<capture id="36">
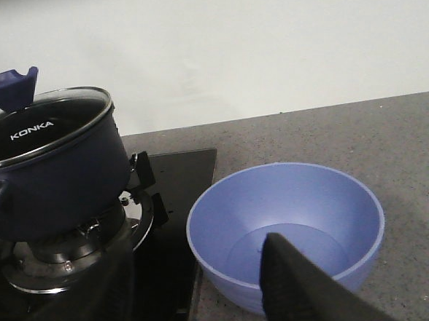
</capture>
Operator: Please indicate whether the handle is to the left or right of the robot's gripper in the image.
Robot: left
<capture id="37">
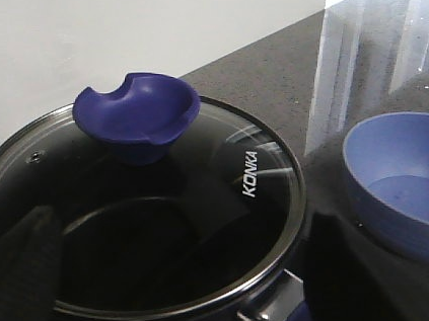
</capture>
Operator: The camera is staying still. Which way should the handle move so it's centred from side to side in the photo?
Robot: left
